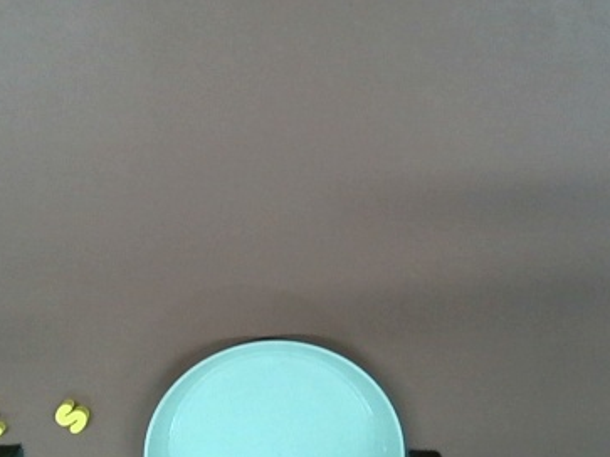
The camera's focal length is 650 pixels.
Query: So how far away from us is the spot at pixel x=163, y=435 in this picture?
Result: The distance between the lens and the spot at pixel x=163, y=435 is 19.3 inches.
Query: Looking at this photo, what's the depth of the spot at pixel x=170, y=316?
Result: From the look of it, the spot at pixel x=170, y=316 is 19.1 inches from the camera.
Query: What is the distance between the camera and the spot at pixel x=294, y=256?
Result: From the viewpoint of this photo, the spot at pixel x=294, y=256 is 19.0 inches away.
